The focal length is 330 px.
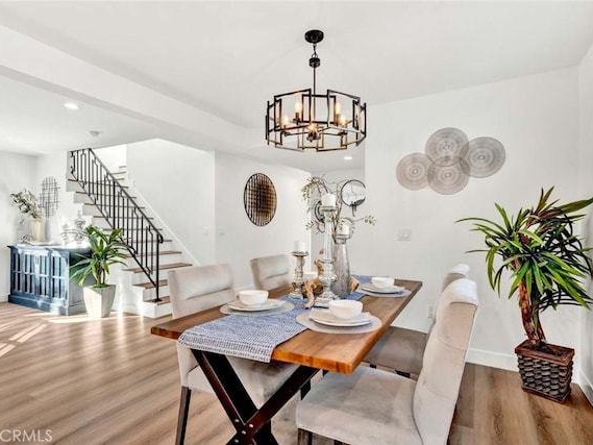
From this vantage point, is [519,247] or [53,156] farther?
[53,156]

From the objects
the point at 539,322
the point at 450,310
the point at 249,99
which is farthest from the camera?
the point at 249,99

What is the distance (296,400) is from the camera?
2.31 m

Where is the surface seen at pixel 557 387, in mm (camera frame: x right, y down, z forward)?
(1784, 1126, 2258)

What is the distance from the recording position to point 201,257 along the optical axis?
5.28 metres

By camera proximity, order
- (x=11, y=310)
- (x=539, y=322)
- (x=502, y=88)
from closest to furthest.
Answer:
(x=539, y=322) → (x=502, y=88) → (x=11, y=310)

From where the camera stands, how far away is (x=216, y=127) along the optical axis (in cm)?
410

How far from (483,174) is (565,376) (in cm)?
165

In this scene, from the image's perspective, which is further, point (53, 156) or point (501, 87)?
point (53, 156)

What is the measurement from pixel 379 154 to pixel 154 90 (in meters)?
2.31

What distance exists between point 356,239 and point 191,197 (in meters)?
2.98

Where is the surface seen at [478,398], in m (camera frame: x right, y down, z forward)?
(1.29, 1.24, 2.34)

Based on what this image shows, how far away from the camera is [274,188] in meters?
6.54

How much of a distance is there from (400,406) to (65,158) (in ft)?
20.3

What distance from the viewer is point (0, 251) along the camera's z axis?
212 inches

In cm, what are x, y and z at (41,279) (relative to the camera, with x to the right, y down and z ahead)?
(-370, 83, 491)

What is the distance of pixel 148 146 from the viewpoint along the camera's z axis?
5.93m

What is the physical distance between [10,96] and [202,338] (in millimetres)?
3457

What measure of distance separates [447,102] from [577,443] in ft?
8.80

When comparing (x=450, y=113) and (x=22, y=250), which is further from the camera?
(x=22, y=250)

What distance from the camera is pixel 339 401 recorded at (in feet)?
4.57

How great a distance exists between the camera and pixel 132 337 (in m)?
3.63

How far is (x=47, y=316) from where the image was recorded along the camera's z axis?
453 centimetres
